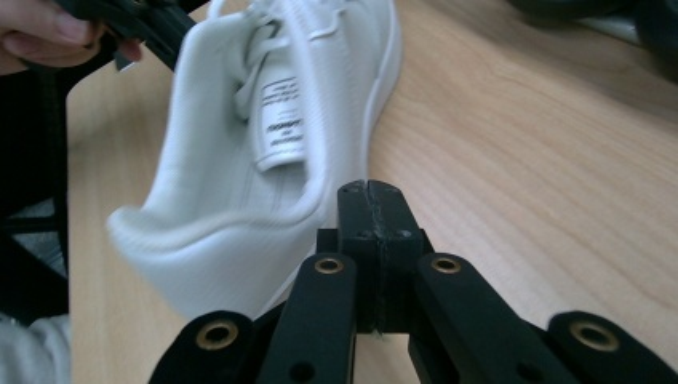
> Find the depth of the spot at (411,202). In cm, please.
roughly 18.6 cm
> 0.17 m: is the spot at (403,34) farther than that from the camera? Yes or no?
yes
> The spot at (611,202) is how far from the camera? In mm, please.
roughly 156 mm
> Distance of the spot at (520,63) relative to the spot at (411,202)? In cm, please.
roughly 11.8 cm
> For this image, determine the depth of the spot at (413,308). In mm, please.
roughly 78 mm
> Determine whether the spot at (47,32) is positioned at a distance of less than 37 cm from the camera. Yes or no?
yes
